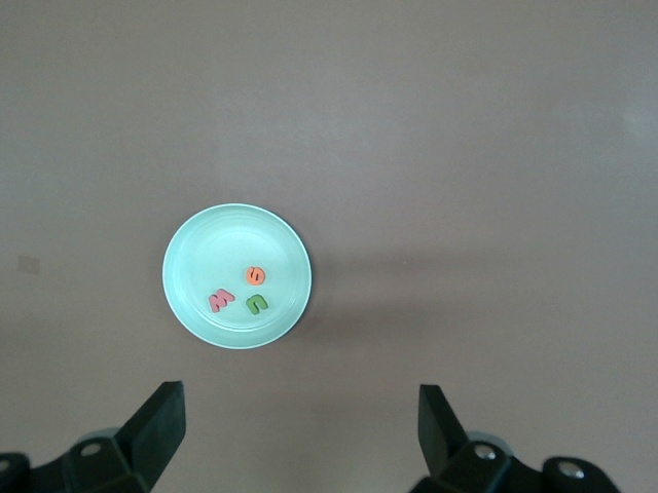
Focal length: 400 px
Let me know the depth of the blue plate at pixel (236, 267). Around 549 millimetres.
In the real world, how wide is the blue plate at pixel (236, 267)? About 198 millimetres.
